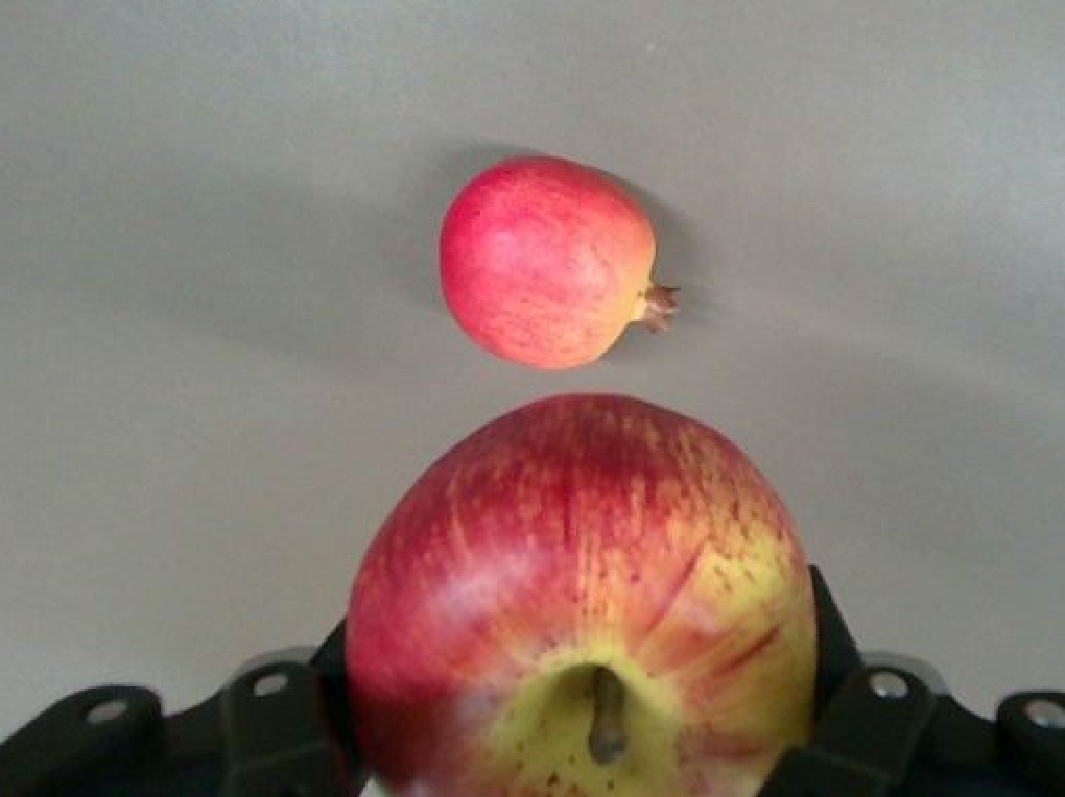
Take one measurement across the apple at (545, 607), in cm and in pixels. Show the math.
Real size ~ 6.9 cm
Endpoints: (349, 607), (813, 607)
Size in pixels = 813 - 349 = 464 px
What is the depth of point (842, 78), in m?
0.316
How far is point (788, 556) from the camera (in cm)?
12.0
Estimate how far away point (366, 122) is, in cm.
32.3
